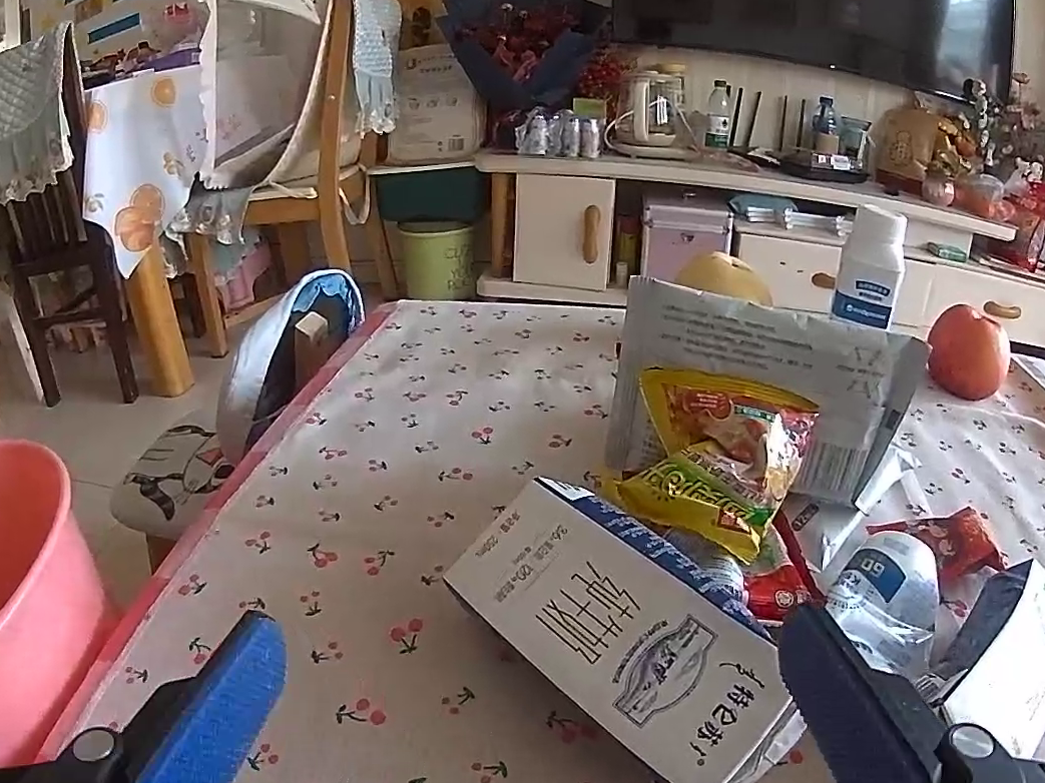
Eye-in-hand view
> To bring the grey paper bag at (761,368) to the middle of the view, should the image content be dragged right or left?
Left.
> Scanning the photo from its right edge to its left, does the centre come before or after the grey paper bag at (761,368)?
After.
